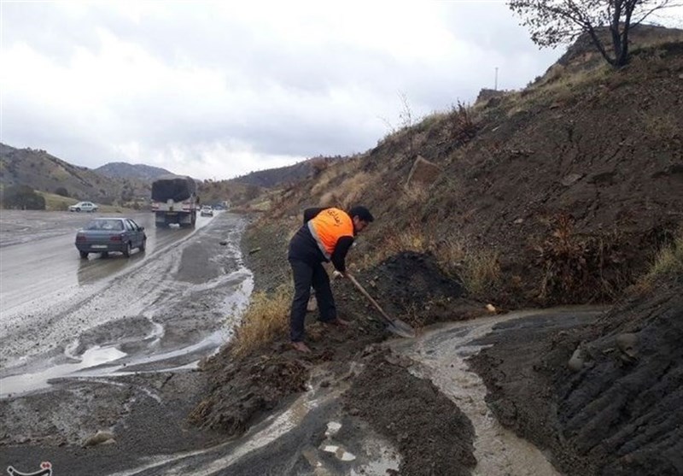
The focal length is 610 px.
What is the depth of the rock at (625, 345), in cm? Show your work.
Edge pixels: (628, 332), (628, 357)
Physical size ~ 18.4 cm
Size in pixels = 357 - 332 = 25 px
Distance from the camera = focal length * physical size / size in pixels = 610 * 18.4 / 25 = 449.0 cm
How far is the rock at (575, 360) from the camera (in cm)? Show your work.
Edge pixels: (581, 347), (568, 367)
Physical size ~ 19.7 cm
Size in pixels = sqrt((581 - 568)**2 + (367 - 347)**2) = 24 px
Distance from the camera = focal length * physical size / size in pixels = 610 * 19.7 / 24 = 500.7 cm
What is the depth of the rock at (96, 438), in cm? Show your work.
Edge pixels: (82, 443), (115, 438)
Physical size ~ 31.4 cm
Size in pixels = sqrt((115 - 82)**2 + (443 - 438)**2) = 33 px
Distance from the camera = focal length * physical size / size in pixels = 610 * 31.4 / 33 = 580.4 cm
